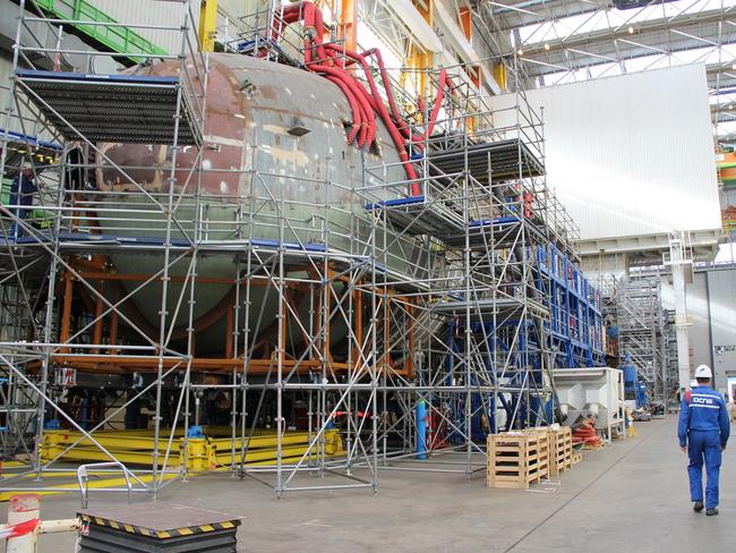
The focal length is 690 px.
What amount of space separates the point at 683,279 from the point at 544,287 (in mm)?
21646

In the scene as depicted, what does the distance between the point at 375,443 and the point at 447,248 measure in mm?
8128

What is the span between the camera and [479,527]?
8203 mm

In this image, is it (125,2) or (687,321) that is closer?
(125,2)

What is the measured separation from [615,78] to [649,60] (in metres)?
11.4

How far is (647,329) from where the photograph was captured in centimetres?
4397

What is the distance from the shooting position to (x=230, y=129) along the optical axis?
14.0m

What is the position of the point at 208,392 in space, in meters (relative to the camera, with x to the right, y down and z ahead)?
(-3.61, 2.64, 15.77)

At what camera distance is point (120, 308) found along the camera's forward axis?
14.4m

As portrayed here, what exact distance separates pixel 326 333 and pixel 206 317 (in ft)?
10.7

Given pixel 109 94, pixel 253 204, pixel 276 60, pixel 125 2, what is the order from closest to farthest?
1. pixel 109 94
2. pixel 253 204
3. pixel 276 60
4. pixel 125 2

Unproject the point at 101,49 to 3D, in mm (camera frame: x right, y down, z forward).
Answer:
(-8660, -7373, 22547)

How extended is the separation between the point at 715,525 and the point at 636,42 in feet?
159

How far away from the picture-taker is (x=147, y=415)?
60.4 ft

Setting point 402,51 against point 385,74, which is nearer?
point 385,74

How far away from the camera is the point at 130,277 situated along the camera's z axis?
44.3 ft

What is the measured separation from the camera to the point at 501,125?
47656 mm

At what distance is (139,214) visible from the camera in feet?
45.4

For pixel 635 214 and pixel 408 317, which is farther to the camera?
pixel 635 214

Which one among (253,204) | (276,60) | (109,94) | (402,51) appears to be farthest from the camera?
(402,51)

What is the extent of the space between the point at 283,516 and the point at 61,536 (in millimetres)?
2622

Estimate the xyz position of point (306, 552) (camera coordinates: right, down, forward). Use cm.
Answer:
(-62, 275, 693)

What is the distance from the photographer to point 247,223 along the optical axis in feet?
42.4
